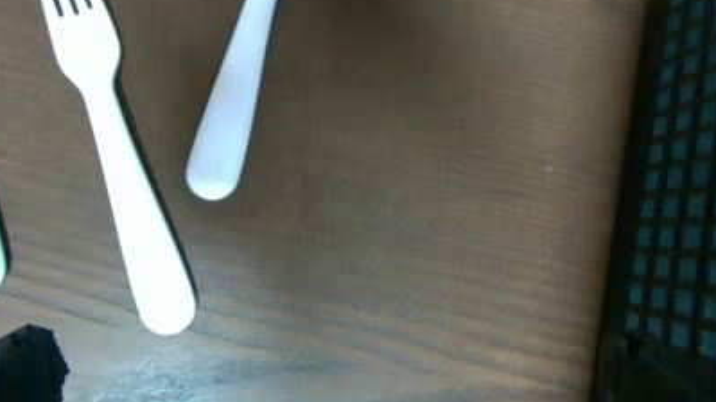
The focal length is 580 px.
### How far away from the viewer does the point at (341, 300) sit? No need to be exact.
I'd estimate 26 cm.

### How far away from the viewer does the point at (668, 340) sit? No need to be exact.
I'd estimate 23 cm.

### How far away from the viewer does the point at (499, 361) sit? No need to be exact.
I'd estimate 27 cm.

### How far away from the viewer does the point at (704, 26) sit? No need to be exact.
I'd estimate 24 cm.

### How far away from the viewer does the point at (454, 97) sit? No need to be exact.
I'd estimate 27 cm.

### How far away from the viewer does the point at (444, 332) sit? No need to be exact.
I'd estimate 26 cm.

